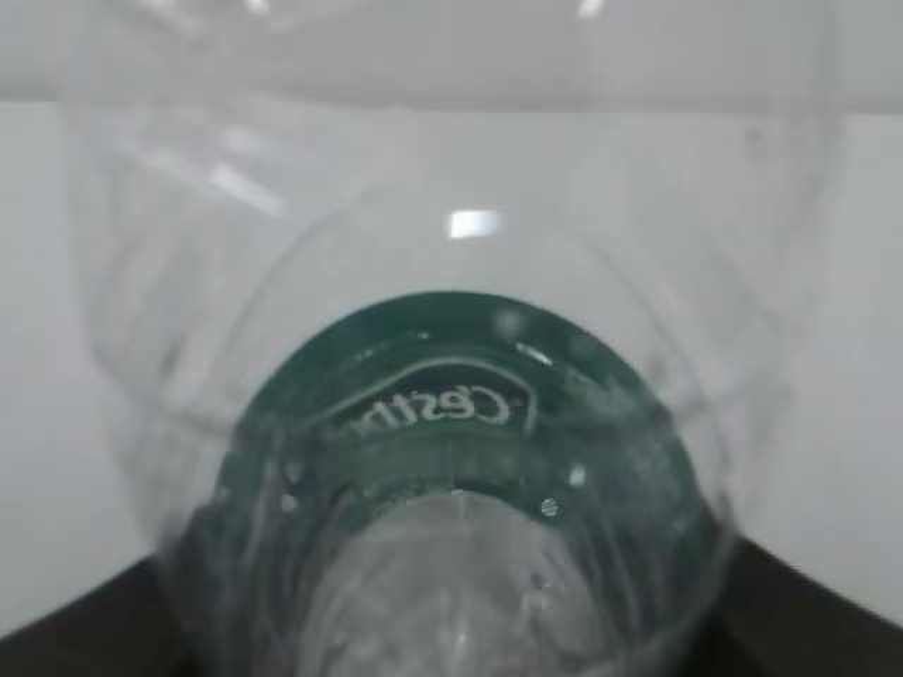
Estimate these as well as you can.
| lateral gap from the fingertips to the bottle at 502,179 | Right 2.9 cm. |
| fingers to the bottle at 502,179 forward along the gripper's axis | 20.7 cm. |
